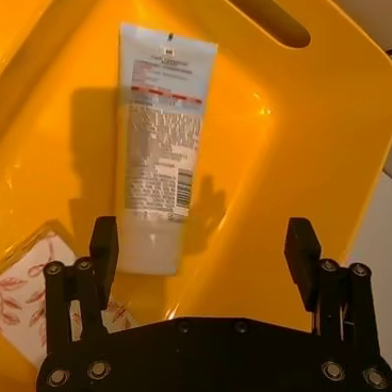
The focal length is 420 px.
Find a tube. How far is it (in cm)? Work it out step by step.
Pixel: (158, 148)
Endpoints: (135, 272), (169, 33)
Span in pixels = sqrt((169 - 135)^2 + (272 - 33)^2) = 241 px
Real span: about 16.8 cm
Depth = focal length * real span / span in pixels = 420 * 16.8 / 241 = 29.3 cm
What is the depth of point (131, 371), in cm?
10.9
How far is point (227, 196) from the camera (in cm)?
33.9
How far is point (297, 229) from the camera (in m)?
0.16
